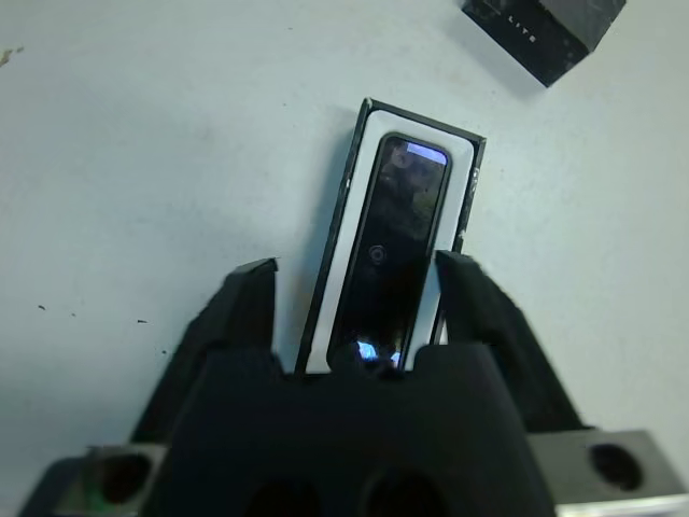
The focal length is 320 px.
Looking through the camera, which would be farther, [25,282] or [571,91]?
[571,91]

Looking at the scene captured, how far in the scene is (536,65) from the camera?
0.138 m

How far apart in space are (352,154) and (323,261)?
39mm

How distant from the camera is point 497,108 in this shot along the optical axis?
141 millimetres

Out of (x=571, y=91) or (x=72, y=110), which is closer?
(x=72, y=110)

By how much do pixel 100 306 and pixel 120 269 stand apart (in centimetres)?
1.5

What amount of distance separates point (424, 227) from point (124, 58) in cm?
13.2

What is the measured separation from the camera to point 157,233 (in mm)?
122

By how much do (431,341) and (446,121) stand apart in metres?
0.094

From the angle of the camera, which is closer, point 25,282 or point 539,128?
point 25,282

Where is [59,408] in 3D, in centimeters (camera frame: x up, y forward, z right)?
(-5.0, 11.7, -11.1)

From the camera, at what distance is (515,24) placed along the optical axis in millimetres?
129

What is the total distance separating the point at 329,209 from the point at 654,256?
15.8 cm

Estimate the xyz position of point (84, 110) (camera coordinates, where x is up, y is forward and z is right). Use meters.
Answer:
(0.063, 0.118, -0.103)

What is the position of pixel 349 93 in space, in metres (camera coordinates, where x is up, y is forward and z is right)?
(0.076, 0.132, -0.003)

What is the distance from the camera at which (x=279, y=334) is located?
0.129 metres

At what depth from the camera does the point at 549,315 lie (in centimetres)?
14.5

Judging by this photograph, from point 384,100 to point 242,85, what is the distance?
5.7cm

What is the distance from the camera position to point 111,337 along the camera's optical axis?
0.393 feet

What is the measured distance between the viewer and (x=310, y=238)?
5.11 inches

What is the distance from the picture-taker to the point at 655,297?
0.503 ft
